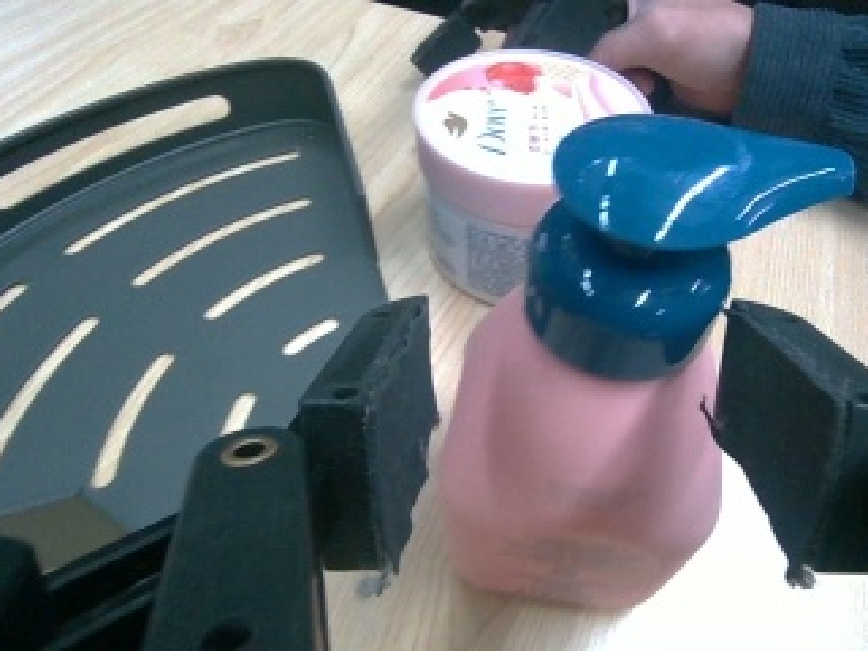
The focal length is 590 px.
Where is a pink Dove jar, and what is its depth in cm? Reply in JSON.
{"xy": [505, 101], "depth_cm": 23.8}
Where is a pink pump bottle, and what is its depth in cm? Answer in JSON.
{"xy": [581, 454], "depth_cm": 12.2}
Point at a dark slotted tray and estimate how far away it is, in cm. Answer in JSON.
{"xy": [99, 364], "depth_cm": 23.0}
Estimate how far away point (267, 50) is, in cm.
38.4
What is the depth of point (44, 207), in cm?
27.4
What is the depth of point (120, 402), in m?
0.220
